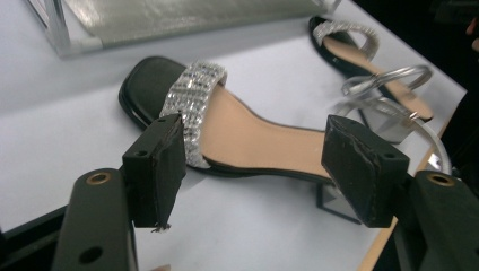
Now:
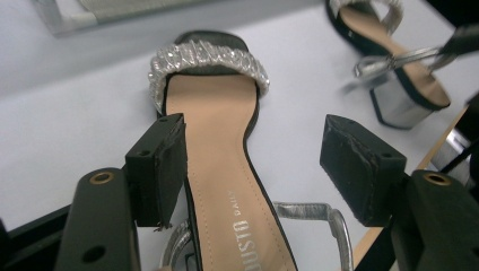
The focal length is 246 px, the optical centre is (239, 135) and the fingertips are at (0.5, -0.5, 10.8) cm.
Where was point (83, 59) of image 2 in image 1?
[87, 78]
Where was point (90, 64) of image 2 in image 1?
[95, 83]
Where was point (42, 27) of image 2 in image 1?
[49, 50]
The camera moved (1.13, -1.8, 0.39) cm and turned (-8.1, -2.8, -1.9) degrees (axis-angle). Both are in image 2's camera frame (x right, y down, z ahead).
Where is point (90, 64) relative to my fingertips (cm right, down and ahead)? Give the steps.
In image 1: (95, 83)
Lens distortion: small
Without the rotation = (95, 83) rotated by (8.1, 2.8, 1.9) degrees = (108, 43)
Disparity in y = 43 - 64 = -21 px
Pixels from centre = 43 - 135 = -92 px
Depth = (focal length · move down - pixels from centre · move ahead) / disparity = (246 · (-1.8) - (-92) · 0.39) / (-21) = (-442.8 - (-35.88)) / (-21) = -406.92 / (-21) = 19.4 cm
Right of the camera = (x - centre x) · depth / focal length = (90 - 239) · 19.4 / 246 = -11.8 cm
Down from the camera = (y - centre y) · depth / focal length = (64 - 135) · 19.4 / 246 = -5.6 cm
From the fingertips = (right, down, depth) - fingertips = (-11.8, -5.6, 19.4) - (0.5, -0.5, 10.8) = (-12.3, -5.1, 8.6) cm
Is that point where the fingertips would close? no
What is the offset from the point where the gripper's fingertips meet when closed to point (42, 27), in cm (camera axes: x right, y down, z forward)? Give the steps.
In image 1: (49, 50)
Lens distortion: small
Without the rotation = (49, 50) rotated by (8.1, 2.8, 1.9) degrees = (60, 6)
Disparity in y = 6 - 27 = -21 px
Pixels from centre = 6 - 135 = -129 px
Depth = (focal length · move down - pixels from centre · move ahead) / disparity = (246 · (-1.8) - (-129) · 0.39) / (-21) = (-442.8 - (-50.31)) / (-21) = -392.49 / (-21) = 18.7 cm
Right of the camera ≈ -15.2 cm
Down from the camera ≈ -8.3 cm
From the fingertips = (right, down, depth) - fingertips = (-15.2, -8.3, 18.7) - (0.5, -0.5, 10.8) = (-15.7, -7.8, 7.9) cm
Is that point where the fingertips would close? no
